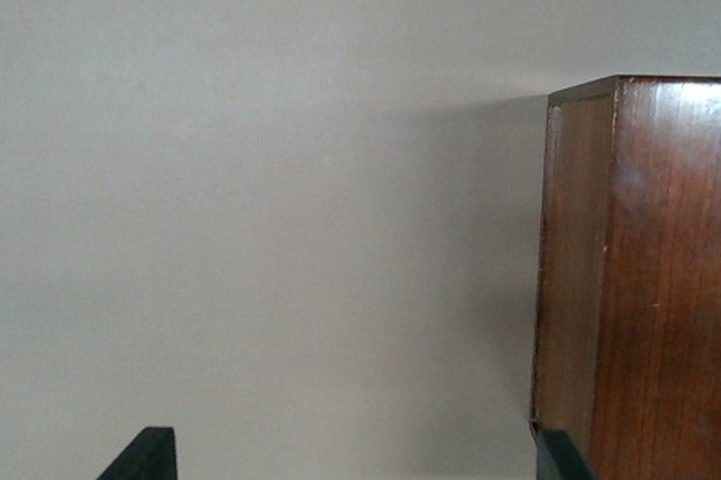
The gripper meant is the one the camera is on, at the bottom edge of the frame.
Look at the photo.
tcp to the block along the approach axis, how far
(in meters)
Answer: 0.252m.
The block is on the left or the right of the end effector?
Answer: Right.
